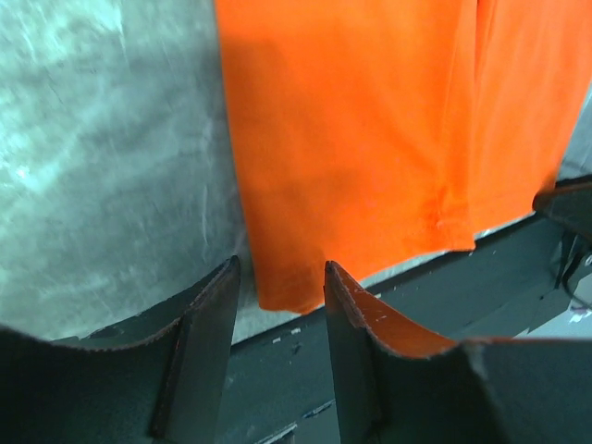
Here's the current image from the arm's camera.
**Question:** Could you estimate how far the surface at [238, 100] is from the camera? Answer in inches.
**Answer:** About 4.9 in.

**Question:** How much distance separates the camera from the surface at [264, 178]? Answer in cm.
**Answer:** About 13.8 cm.

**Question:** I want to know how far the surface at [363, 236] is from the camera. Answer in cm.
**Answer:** About 17.3 cm.

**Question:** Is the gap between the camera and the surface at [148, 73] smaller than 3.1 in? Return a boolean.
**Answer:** False

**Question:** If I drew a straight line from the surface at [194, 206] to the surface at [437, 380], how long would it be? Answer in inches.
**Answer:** About 4.3 in.

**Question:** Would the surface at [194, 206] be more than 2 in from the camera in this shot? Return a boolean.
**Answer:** True

